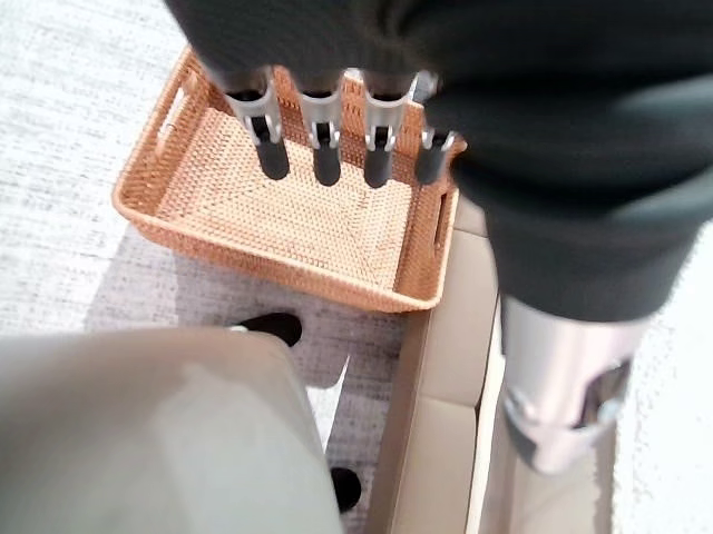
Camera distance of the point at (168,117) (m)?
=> 0.400 meters.
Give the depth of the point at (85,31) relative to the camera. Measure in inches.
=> 23.4 inches.
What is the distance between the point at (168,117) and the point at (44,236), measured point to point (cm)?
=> 32.8 centimeters.
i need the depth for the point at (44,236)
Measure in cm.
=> 53.6 centimeters.
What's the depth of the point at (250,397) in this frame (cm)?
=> 18.3 centimeters.
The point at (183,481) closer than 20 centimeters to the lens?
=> Yes.
